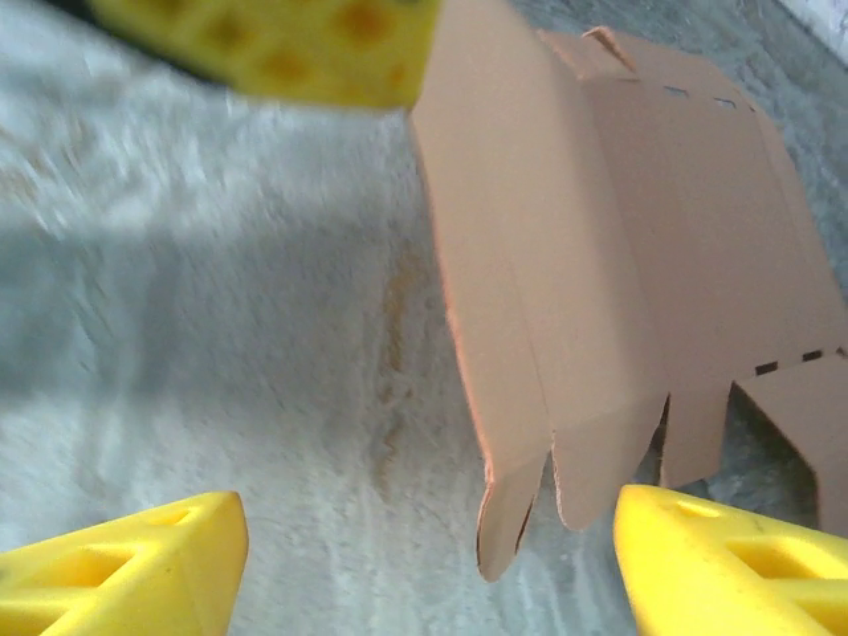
What's the planar correction from the current tool axis to the salmon cardboard at x=634, y=268?
1) left: 9 cm, up: 0 cm 2) right: 9 cm, up: 0 cm
Answer: 2
What distance along the pointing axis separates the jaws from the salmon cardboard at x=634, y=268?
1) 3 cm 2) 6 cm 3) 29 cm 4) 13 cm
Answer: 4
